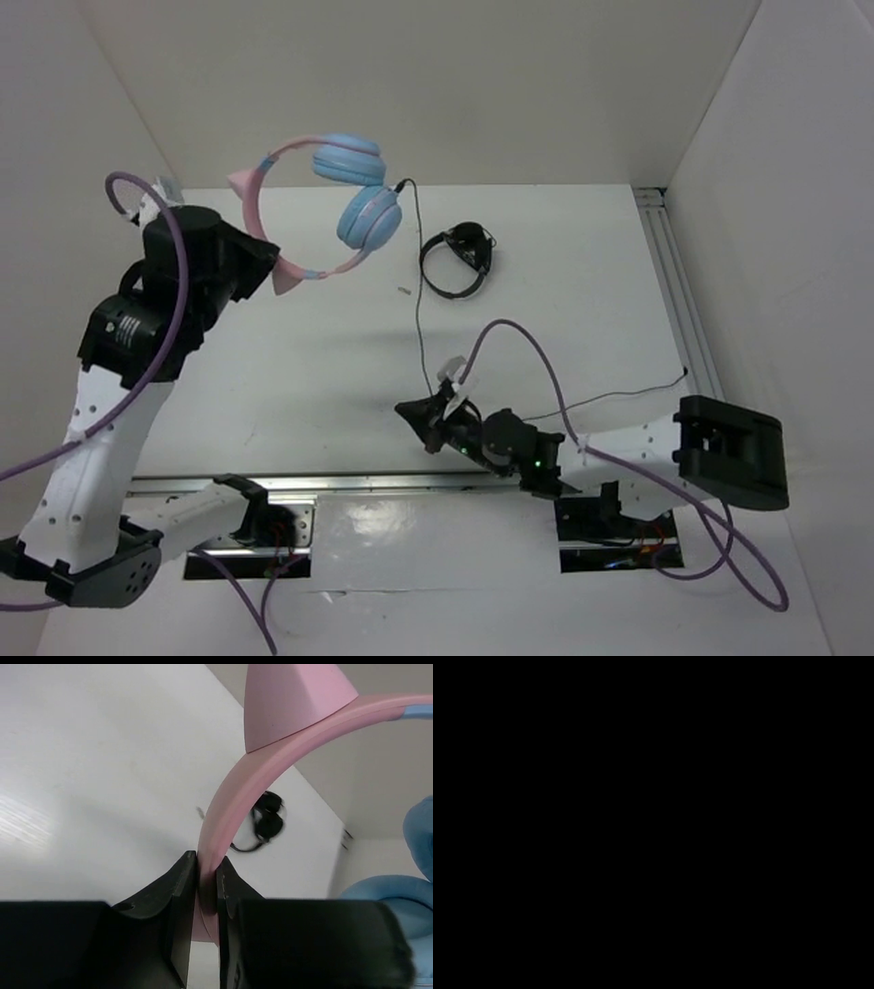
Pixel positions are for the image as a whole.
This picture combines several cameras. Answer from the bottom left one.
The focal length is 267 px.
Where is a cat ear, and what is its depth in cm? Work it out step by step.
Location: (291, 698)
Edge pixels: (244, 708), (339, 708)
Apparent size = 339 - 244 = 95 px
Actual size ≈ 4.2 cm
Depth = focal length · actual size / apparent size = 267 · 4.2 / 95 = 11.8 cm
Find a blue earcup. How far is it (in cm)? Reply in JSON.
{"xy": [399, 894], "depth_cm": 18.3}
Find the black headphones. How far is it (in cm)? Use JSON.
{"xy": [264, 823], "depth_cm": 65.5}
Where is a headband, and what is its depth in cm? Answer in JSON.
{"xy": [230, 806], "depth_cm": 11.2}
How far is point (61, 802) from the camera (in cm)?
42.0
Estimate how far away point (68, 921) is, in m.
0.033
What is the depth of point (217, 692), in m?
0.630
